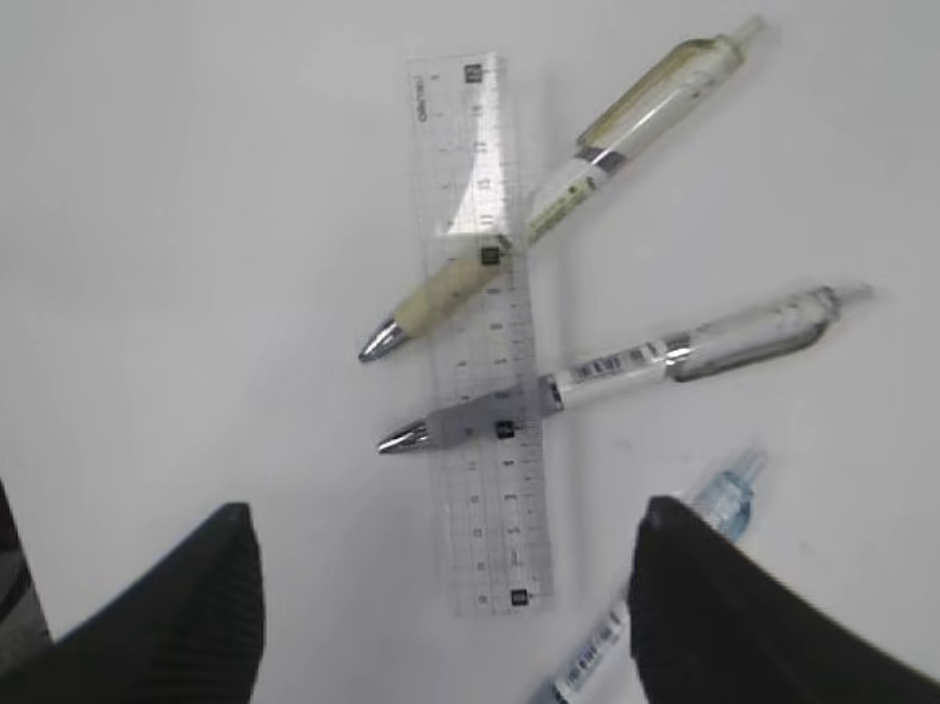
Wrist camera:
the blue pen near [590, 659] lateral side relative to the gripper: right
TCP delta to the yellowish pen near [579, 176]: 0.040 m right, 0.027 m up, 0.121 m forward
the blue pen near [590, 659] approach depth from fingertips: 0.076 m
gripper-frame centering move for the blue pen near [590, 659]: 0.045 m right, 0.106 m down
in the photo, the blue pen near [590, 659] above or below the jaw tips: below
